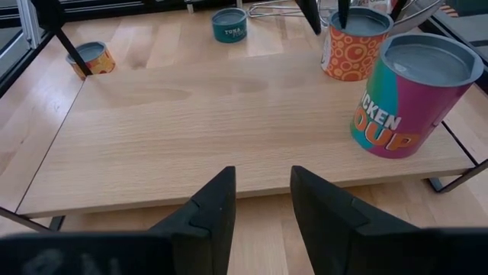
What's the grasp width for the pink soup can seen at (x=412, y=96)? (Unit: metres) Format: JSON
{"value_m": 0.068}
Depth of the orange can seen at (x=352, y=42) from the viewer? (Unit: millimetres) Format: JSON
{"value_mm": 259}
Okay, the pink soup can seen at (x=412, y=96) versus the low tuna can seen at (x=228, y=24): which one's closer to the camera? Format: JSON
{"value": "pink soup can"}
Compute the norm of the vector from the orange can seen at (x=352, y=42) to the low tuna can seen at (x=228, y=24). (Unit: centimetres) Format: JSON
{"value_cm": 23.8}
